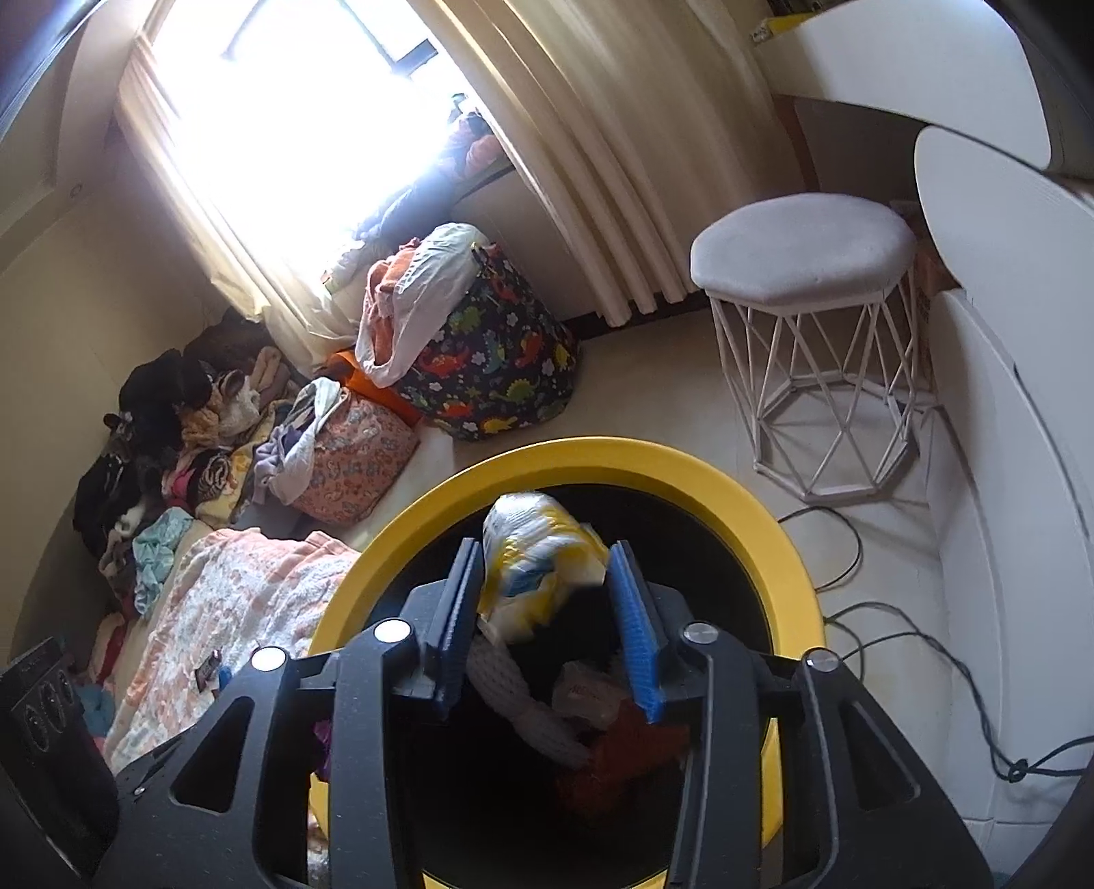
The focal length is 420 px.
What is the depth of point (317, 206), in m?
1.62
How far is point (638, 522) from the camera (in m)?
0.23
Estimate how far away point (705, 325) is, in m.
1.14
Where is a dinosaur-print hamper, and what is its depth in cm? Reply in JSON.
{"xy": [499, 368], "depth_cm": 110.1}
